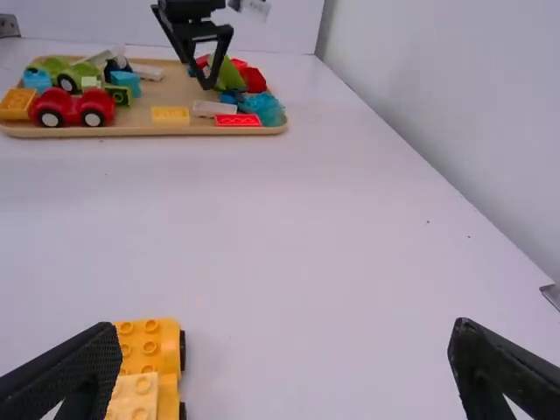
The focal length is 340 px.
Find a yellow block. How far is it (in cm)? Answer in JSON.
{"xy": [171, 114], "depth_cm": 45.6}
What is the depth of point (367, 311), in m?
0.299
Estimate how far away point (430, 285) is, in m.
0.332
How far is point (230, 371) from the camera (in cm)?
24.1
